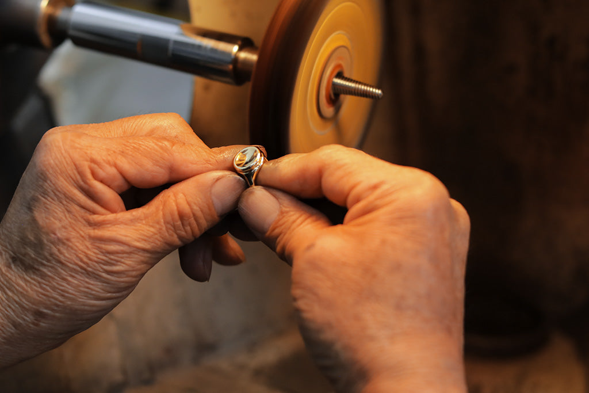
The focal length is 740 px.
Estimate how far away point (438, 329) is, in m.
0.349
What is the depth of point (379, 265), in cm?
34.6
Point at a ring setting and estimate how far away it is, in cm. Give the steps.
Pixel: (249, 163)
Edge pixels: (247, 184), (252, 146)
Apparent size = √((252 - 247)² + (184 - 146)²) = 38 px
Physical size ≈ 2.1 cm
Distance from the camera = focal length · physical size / apparent size = 740 · 2.1 / 38 = 40.9 cm
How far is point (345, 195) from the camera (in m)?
0.377
